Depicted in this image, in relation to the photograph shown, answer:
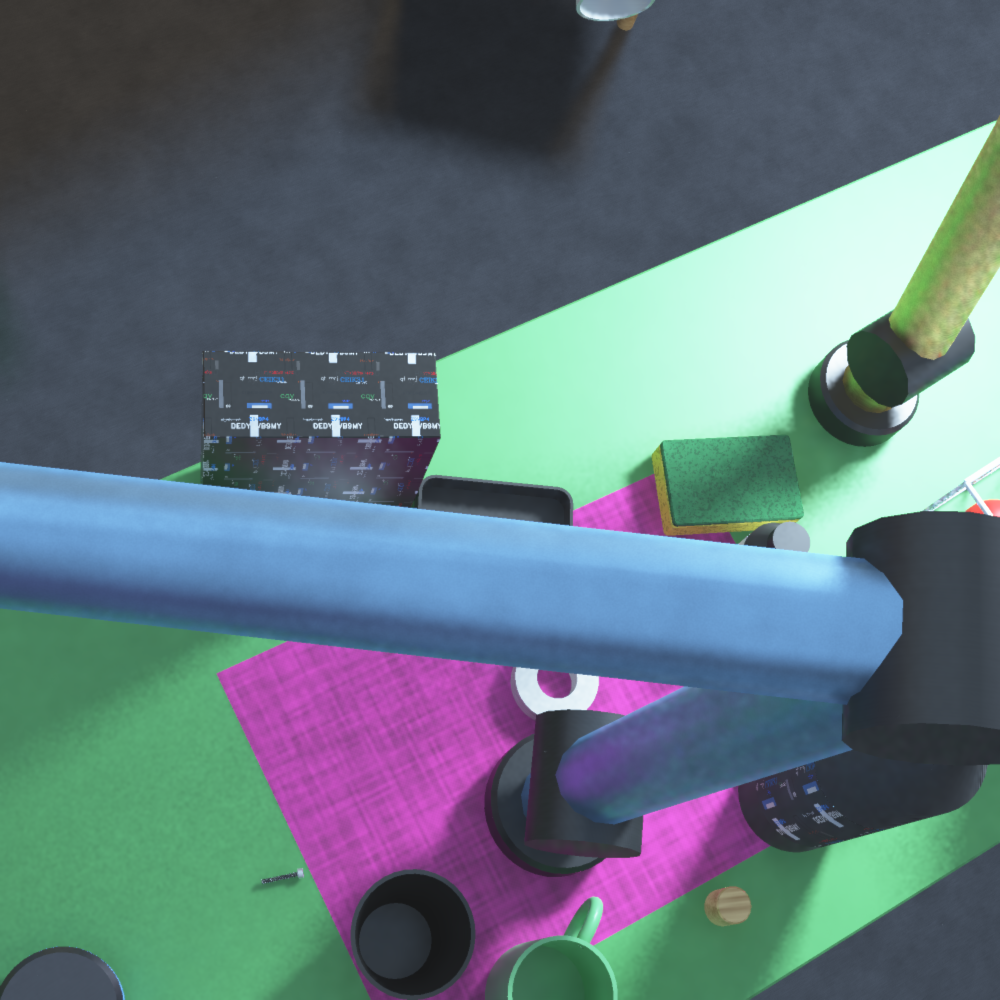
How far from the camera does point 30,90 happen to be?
224.9 cm

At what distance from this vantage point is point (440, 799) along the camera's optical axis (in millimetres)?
1137

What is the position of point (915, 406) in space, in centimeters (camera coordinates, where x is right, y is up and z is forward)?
(35.3, 7.9, 128.6)

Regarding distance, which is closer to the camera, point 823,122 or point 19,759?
point 19,759

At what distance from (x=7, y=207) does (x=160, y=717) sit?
1297mm

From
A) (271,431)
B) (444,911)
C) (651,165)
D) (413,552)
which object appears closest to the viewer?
(413,552)

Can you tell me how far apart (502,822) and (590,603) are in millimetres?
536

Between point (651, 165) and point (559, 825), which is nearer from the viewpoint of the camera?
point (559, 825)

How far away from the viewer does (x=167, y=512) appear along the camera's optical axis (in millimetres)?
617

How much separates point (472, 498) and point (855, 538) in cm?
60.1

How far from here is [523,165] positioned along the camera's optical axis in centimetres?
237.0

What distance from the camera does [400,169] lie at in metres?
2.326

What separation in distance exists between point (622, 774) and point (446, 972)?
0.225 meters

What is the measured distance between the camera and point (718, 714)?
2.540 feet

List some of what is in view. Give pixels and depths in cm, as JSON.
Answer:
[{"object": "cylinder", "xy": [727, 906], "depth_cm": 112.2}, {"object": "cup", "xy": [412, 934], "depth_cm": 109.8}]

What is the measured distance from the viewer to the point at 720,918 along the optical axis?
1123mm

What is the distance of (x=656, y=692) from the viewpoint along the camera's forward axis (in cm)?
119.6

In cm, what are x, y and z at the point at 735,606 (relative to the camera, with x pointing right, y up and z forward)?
(9.4, -4.3, 60.7)
